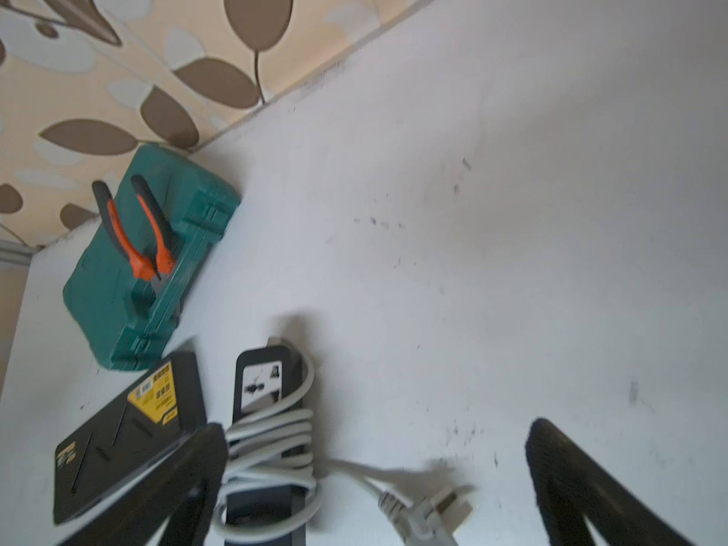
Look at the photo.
Work out how far point (192, 247) is from the camera's viewpoint.
=> Point (192, 247) sits about 370 mm away.
what is distance of point (367, 466) to the camera
=> The depth is 246 mm.
How far is point (192, 247) from point (328, 243)?
=> ~178 mm
Camera-to-point (328, 243) range?
=> 316 mm from the camera.
Where along the depth axis is point (346, 168), counting from the camera?
=> Point (346, 168) sits about 330 mm away.
Estimate the distance from the camera to point (677, 439).
=> Point (677, 439) sits about 175 mm away.
distance from camera to point (146, 390)?
=> It's 349 mm away.
Compute the norm of the vector from point (677, 439) to point (156, 475).
=> Around 256 mm.
